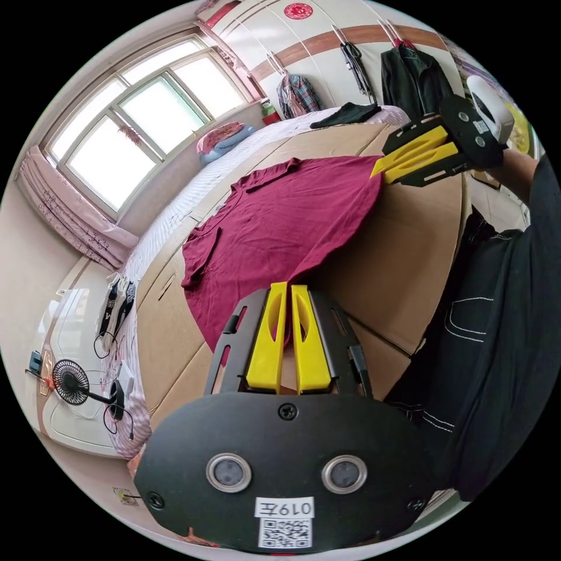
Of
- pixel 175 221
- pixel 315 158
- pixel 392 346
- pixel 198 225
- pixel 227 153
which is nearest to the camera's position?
pixel 392 346

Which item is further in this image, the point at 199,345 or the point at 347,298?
the point at 199,345

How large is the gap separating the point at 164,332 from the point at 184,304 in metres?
0.142

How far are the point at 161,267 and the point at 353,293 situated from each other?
3.209ft

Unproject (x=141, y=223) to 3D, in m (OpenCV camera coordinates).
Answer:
(-2.473, -1.050, 2.111)

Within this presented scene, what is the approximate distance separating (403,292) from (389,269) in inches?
1.95

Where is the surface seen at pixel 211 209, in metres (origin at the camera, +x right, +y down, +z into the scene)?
(-0.402, -0.416, 0.817)

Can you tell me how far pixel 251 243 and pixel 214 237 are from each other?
214 millimetres

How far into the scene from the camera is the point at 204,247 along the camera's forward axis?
56.3 cm

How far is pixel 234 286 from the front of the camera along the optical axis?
1.260ft

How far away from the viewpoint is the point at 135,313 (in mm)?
711

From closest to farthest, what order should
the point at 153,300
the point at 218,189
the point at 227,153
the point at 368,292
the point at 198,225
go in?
the point at 368,292 → the point at 153,300 → the point at 198,225 → the point at 218,189 → the point at 227,153

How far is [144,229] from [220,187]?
2.390 meters

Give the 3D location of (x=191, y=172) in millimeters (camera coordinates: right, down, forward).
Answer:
(-1587, -1945, 2216)

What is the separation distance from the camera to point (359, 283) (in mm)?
272

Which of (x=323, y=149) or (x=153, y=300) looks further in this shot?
(x=153, y=300)

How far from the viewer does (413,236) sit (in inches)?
9.96

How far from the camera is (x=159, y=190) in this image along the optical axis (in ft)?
6.777

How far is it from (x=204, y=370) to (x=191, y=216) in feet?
3.236

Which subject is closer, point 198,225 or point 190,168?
point 198,225

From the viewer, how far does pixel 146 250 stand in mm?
1361

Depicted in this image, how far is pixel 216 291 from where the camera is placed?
1.338 feet

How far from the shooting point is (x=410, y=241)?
0.831 ft
